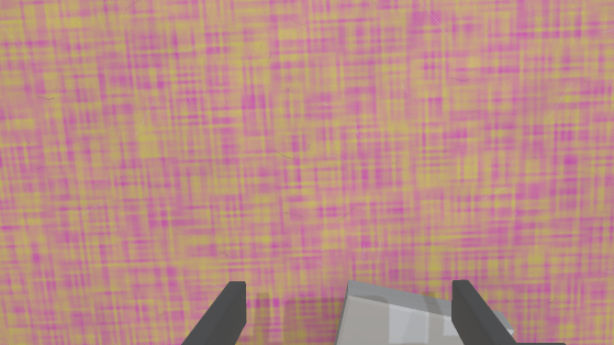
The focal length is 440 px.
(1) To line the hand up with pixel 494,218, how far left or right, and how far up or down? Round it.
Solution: Needs 7 centimeters to the right and 2 centimeters up to point at pixel 494,218.
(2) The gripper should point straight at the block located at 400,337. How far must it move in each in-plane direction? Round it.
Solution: That's 2 centimeters to the right and 3 centimeters down.
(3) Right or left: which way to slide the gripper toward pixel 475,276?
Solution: Going by the photo, right.
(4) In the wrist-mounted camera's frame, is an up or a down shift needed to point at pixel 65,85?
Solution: Up, toward pixel 65,85.
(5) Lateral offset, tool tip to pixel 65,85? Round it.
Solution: It's 13 centimeters to the left.
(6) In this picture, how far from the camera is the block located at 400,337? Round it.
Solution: I'd estimate 20 centimeters.
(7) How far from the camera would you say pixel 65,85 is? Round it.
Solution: Approximately 21 centimeters.
